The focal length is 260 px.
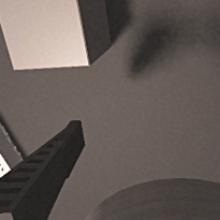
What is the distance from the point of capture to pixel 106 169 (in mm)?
239

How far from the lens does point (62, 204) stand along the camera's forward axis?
0.889 ft

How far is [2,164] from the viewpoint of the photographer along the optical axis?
0.792 ft

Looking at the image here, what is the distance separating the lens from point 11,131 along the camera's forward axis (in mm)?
245

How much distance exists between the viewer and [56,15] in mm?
139

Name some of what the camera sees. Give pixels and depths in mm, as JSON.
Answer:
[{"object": "cube", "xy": [54, 24], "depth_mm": 142}]

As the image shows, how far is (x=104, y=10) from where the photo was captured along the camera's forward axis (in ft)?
0.561
